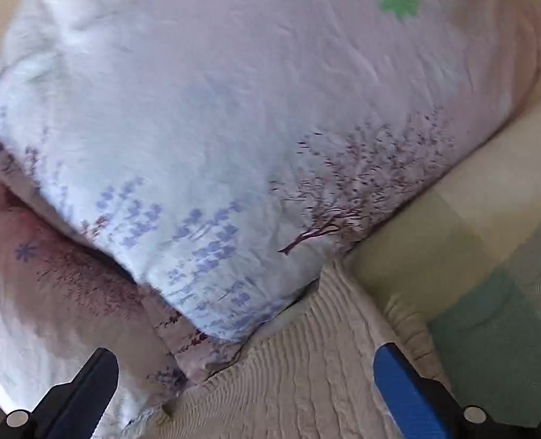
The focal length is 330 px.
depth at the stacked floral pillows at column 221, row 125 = 17 centimetres
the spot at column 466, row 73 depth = 15 centimetres
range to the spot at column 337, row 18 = 13 centimetres
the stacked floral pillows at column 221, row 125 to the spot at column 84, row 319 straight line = 24 centimetres
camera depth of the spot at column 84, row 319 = 28 centimetres
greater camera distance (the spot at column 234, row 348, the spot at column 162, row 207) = the spot at column 234, row 348
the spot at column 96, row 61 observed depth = 15 centimetres
